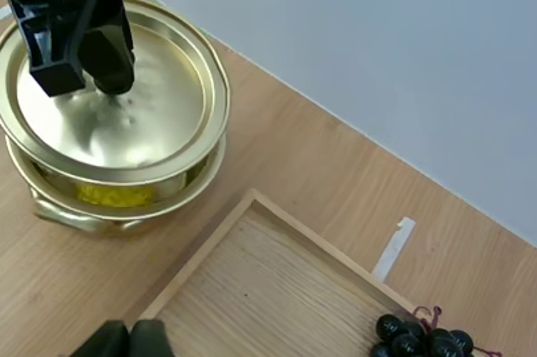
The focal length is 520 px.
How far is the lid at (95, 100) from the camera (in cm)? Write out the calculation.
Actual size ≈ 16.2 cm
Opposite edges: (1, 124), (222, 69)
Apparent size = sqrt((222 - 1)^2 + (124 - 69)^2) = 228 px
Distance from the camera = focal length * actual size / apparent size = 520 * 16.2 / 228 = 36.9 cm
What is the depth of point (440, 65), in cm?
41.9
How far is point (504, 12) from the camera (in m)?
0.361
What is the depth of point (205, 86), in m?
0.382
